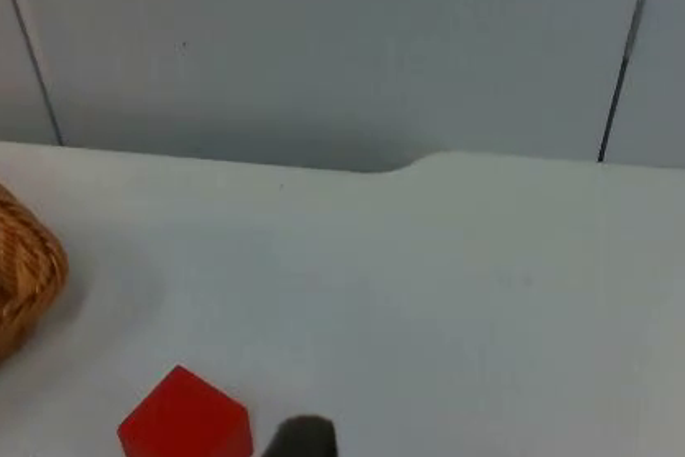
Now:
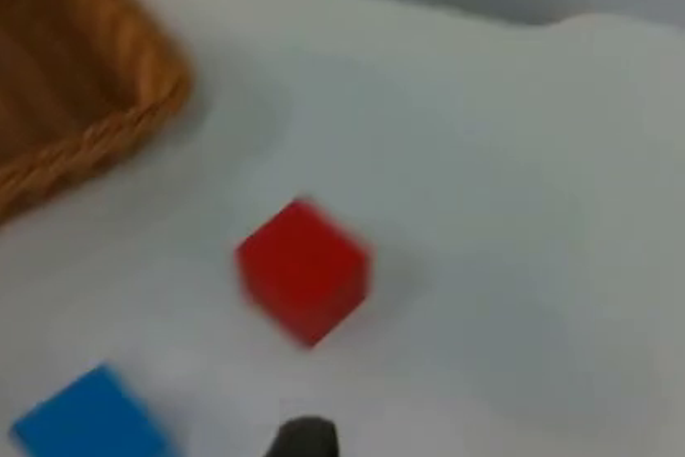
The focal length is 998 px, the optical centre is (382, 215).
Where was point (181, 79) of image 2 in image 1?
[55, 267]
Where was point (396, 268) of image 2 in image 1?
[281, 420]
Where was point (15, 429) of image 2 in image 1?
out of view
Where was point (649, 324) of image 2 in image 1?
[521, 438]
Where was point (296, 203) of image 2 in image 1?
[175, 371]
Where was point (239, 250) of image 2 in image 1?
[122, 428]
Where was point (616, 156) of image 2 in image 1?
[474, 285]
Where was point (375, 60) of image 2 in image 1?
[243, 225]
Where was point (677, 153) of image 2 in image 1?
[528, 274]
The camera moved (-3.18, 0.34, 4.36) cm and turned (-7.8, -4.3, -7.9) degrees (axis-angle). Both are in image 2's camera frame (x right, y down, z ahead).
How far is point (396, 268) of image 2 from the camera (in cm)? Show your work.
Match in image 1: (281, 420)
Lens distortion: small
Without the rotation = (281, 420) rotated by (7.8, 4.3, 7.9) degrees = (340, 271)
Parallax in x = 340 - 396 = -56 px
Pixels from centre = 340 - 382 = -42 px
Depth = (focal length · move right - pixels from centre · move ahead) / parallax = (998 · (-3.18) - (-42) · 4.36) / (-56) = (-3173.64 - (-183.12)) / (-56) = -2990.52 / (-56) = 53.4 cm
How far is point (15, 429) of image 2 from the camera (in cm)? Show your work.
Match in image 1: out of view, so can't triangulate
Depth ≈ 43.2 cm
